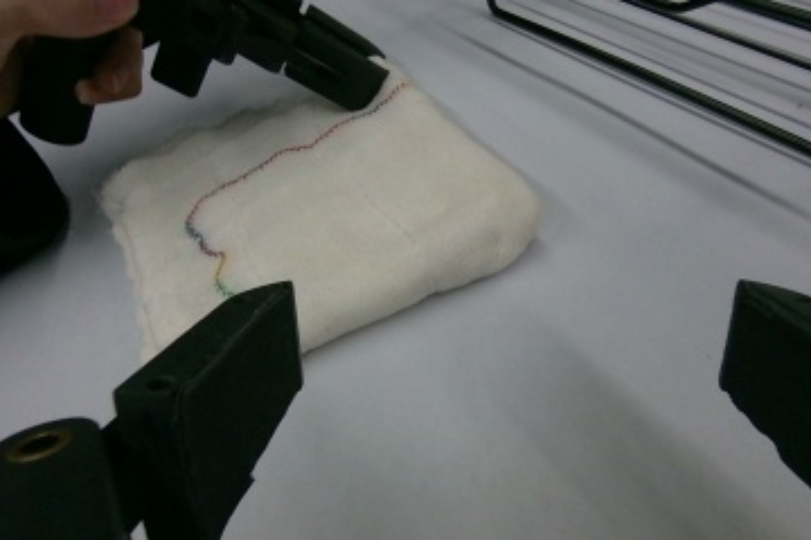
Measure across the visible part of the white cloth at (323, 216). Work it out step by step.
Actual span ≈ 14.9 cm
Opposite edges: (131, 275), (502, 163)
Span in pixels = sqrt((502 - 131)^2 + (275 - 163)^2) = 388 px
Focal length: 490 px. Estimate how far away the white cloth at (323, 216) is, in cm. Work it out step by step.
Distance from the camera = focal length * actual span / span in pixels = 490 * 14.9 / 388 = 18.8 cm
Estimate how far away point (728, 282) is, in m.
0.158
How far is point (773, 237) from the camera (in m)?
0.164
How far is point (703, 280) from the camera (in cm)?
16.0
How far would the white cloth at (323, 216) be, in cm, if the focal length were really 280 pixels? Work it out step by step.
Distance from the camera = focal length * actual span / span in pixels = 280 * 14.9 / 388 = 10.8 cm
